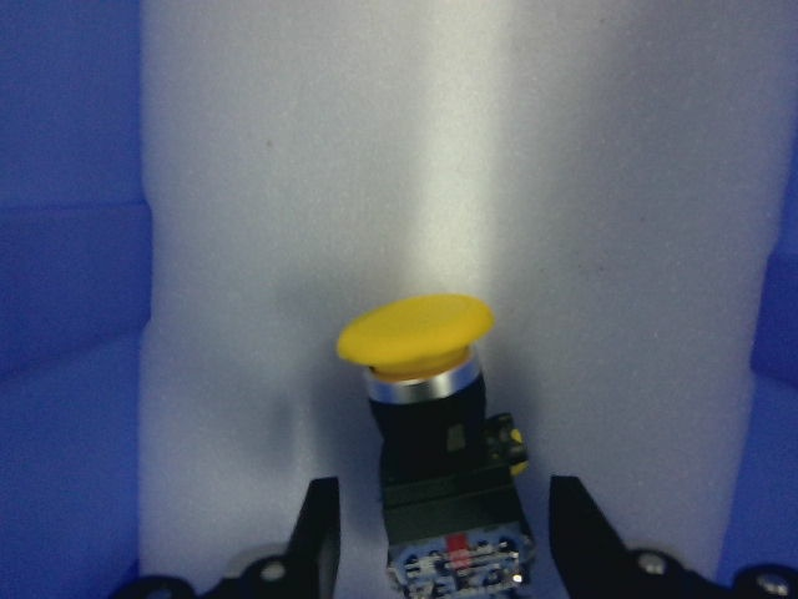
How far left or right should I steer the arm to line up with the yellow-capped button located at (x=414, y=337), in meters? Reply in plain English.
The lateral move that lines the hand up with the yellow-capped button located at (x=414, y=337) is 0.009 m left.

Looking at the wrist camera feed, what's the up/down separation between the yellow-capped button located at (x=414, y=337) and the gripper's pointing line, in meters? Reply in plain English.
The TCP, moving up or down in the tool frame to center on the yellow-capped button located at (x=414, y=337), needs to go 0.051 m up.

